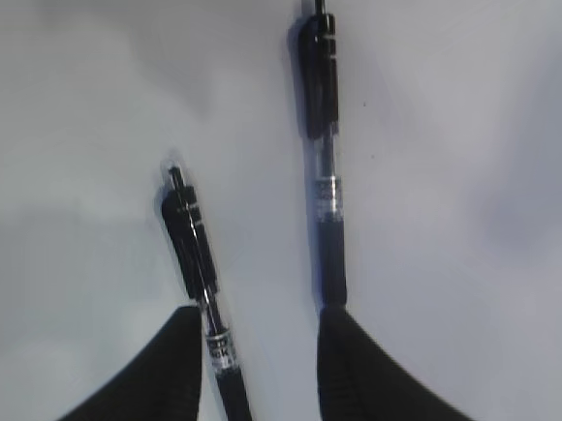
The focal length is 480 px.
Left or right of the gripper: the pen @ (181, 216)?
left
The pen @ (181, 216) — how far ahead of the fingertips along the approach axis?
approx. 86 millimetres
